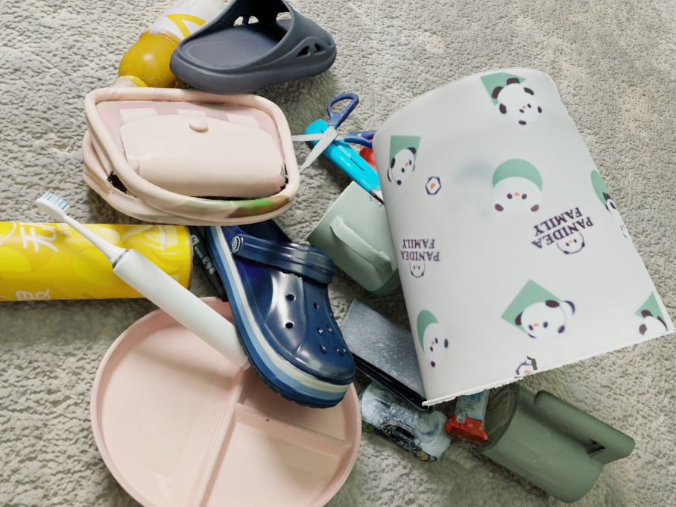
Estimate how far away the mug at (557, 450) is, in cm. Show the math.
Edge pixels: (499, 388), (625, 457)
True span across the view ≈ 14.2 cm
Span in pixels = √((625 - 499)² + (457 - 388)²) = 144 px
Focal length ≈ 680 px
Depth = focal length × true span / span in pixels = 680 × 14.2 / 144 = 67.1 cm
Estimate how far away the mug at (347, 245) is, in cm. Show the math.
Edge pixels: (321, 217), (399, 284)
True span across the view ≈ 10.7 cm
Span in pixels = √((399 - 321)² + (284 - 217)²) = 103 px
Depth = focal length × true span / span in pixels = 680 × 10.7 / 103 = 70.6 cm
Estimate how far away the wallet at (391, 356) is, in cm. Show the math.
Edge pixels: (353, 299), (432, 411)
True span across the view ≈ 13.8 cm
Span in pixels = √((432 - 353)² + (411 - 299)²) = 137 px
Depth = focal length × true span / span in pixels = 680 × 13.8 / 137 = 68.5 cm
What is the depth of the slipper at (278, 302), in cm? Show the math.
Edge pixels: (258, 222), (324, 408)
True span across the view ≈ 17.9 cm
Span in pixels = √((324 - 258)² + (408 - 222)²) = 197 px
Depth = focal length × true span / span in pixels = 680 × 17.9 / 197 = 61.8 cm
